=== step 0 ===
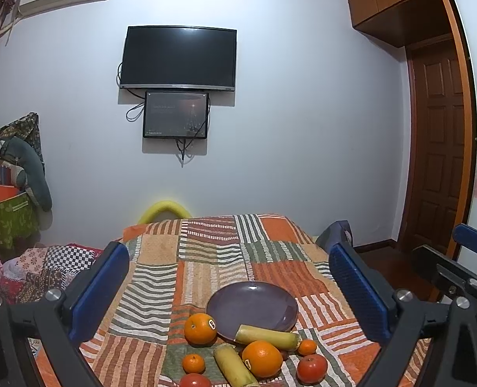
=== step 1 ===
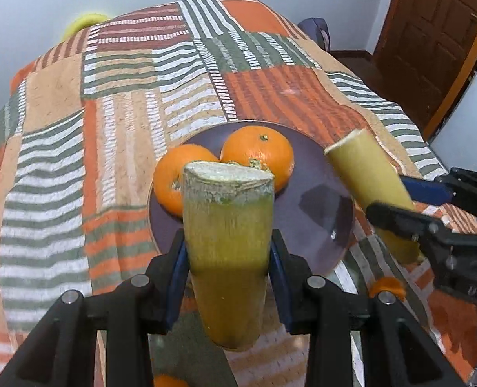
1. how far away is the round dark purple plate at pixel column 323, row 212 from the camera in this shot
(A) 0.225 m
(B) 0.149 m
(A) 0.225 m
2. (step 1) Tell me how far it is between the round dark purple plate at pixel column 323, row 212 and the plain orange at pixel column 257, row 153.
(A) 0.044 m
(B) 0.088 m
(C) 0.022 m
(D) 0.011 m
(B) 0.088 m
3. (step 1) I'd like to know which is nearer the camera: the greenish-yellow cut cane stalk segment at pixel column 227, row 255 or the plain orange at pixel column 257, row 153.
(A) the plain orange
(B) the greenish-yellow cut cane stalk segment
(B) the greenish-yellow cut cane stalk segment
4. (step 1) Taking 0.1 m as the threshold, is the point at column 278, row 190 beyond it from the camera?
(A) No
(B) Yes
(B) Yes
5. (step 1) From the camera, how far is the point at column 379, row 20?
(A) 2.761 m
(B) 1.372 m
(B) 1.372 m
